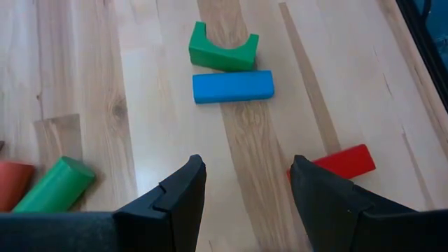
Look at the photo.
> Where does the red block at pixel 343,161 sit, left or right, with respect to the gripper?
right
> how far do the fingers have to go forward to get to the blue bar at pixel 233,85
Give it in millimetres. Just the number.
114
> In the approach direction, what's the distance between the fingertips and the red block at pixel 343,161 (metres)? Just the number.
0.082
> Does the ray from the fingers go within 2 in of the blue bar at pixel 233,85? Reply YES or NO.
YES
